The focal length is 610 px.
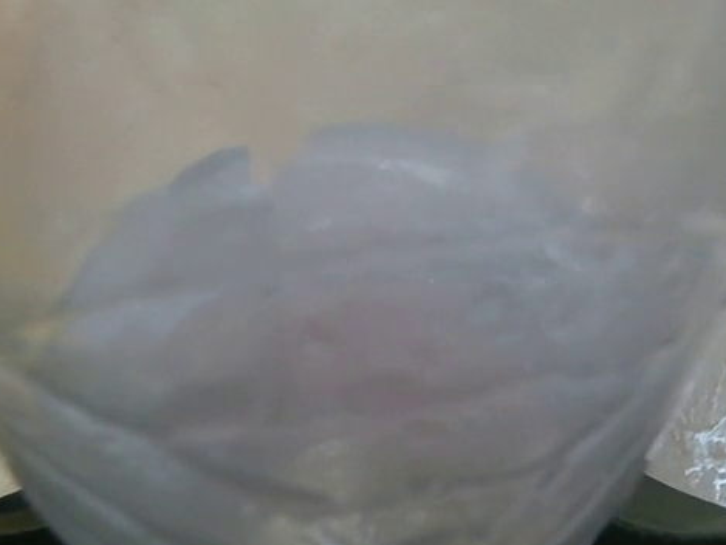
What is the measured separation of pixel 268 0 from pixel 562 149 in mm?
127

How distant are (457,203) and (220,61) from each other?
10.9cm

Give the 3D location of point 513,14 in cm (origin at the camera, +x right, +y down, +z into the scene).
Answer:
(5.4, -9.2, 21.4)

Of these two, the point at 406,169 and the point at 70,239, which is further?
the point at 70,239

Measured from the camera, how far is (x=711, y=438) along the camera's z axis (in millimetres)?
145

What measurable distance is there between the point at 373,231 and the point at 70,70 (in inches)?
5.88

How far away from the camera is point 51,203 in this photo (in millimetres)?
248

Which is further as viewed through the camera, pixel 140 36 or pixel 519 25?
pixel 140 36

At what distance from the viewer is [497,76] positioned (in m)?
0.212

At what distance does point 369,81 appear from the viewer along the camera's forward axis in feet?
0.719

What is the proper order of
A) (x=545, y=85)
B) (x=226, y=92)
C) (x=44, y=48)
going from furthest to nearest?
1. (x=44, y=48)
2. (x=226, y=92)
3. (x=545, y=85)

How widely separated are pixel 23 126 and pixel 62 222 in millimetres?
47

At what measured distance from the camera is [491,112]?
0.210m

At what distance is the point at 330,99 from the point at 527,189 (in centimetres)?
7.8

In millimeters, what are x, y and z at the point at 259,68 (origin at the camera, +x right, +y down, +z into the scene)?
(-39, -76, 231)

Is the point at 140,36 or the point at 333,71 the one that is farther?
the point at 140,36

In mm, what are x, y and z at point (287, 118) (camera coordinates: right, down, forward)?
(-27, -56, 224)

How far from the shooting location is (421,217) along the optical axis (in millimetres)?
202

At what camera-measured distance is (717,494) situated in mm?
141

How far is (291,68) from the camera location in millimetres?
228

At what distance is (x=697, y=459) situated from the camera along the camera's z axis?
0.145 meters

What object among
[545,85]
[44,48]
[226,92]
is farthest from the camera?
[44,48]

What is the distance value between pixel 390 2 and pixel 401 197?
0.248 ft
